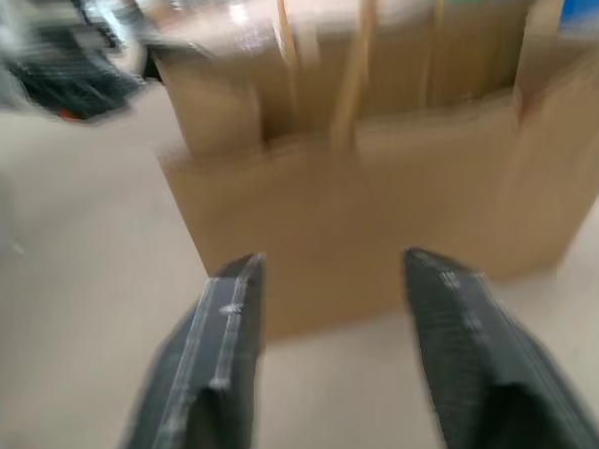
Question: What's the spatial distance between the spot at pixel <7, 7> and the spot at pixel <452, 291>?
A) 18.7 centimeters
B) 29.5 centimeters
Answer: B

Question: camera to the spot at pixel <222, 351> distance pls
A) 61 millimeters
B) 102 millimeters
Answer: A

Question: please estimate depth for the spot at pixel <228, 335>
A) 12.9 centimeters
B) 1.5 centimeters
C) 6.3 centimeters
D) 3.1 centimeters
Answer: C

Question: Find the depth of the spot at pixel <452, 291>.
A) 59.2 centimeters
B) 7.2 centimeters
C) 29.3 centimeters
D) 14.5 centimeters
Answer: B

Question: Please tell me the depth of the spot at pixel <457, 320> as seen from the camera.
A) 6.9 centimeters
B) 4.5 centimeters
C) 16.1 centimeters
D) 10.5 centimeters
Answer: A

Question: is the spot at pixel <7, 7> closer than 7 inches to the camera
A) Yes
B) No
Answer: B

